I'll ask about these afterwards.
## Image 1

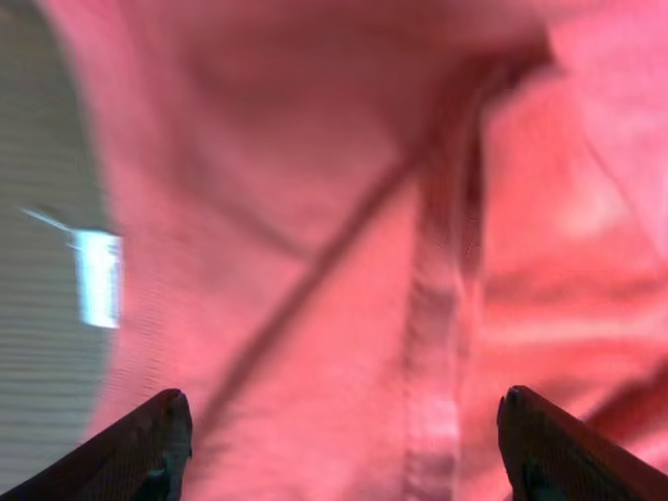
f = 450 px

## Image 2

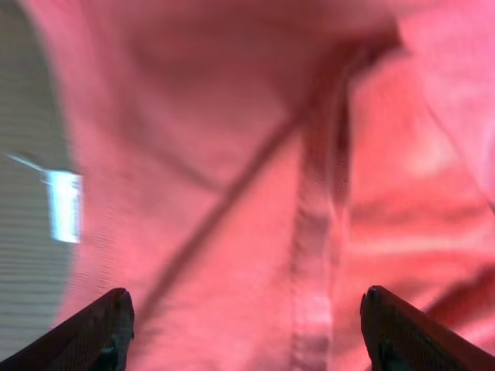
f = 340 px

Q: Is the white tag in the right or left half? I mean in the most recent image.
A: Left.
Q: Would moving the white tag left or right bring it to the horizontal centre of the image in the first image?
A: Right.
